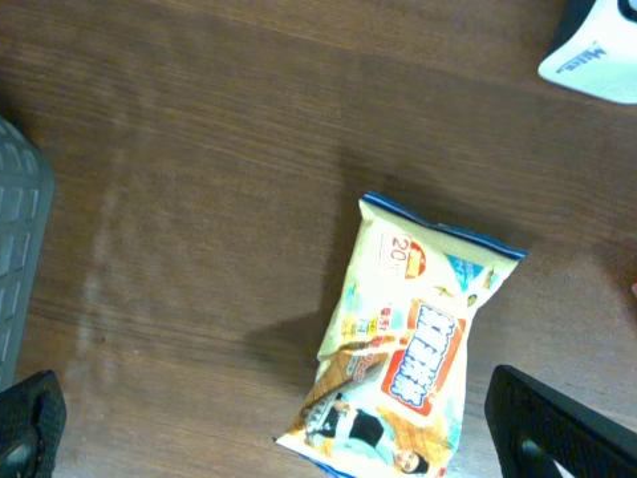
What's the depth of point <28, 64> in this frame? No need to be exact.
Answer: I'd say 33 centimeters.
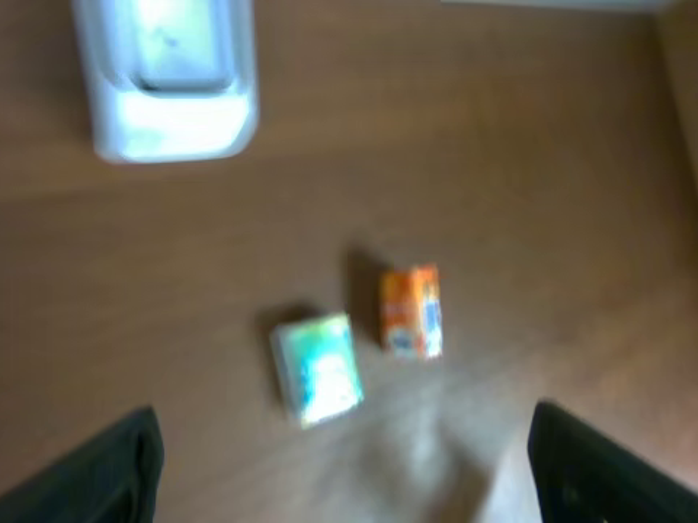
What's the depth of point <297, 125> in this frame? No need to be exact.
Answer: I'd say 41 centimeters.
